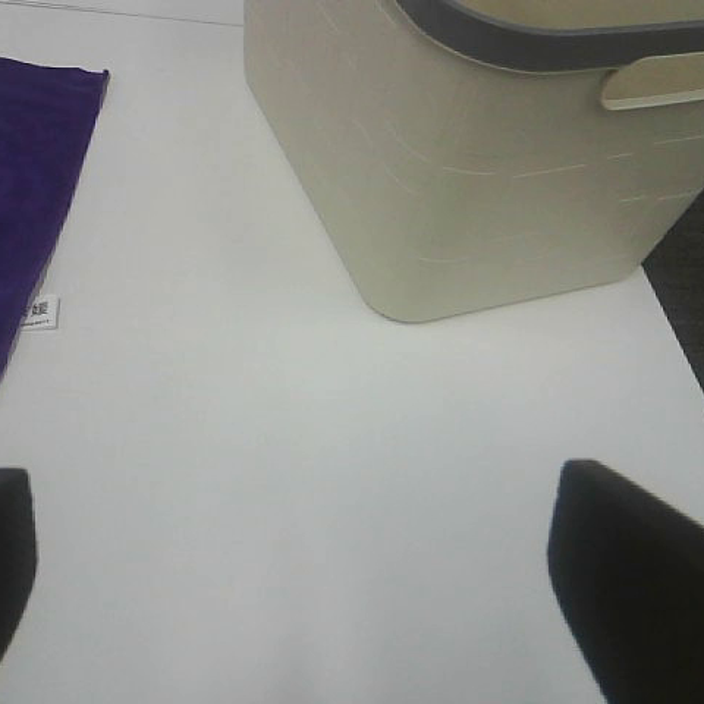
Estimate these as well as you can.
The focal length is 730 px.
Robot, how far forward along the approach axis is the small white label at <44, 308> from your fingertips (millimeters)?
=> 321 millimeters forward.
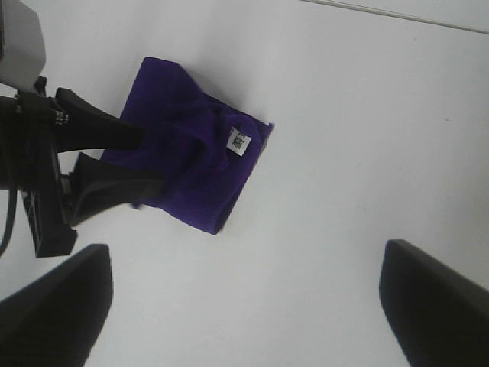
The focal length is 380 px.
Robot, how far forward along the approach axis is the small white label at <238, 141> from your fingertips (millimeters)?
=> 263 millimeters forward.
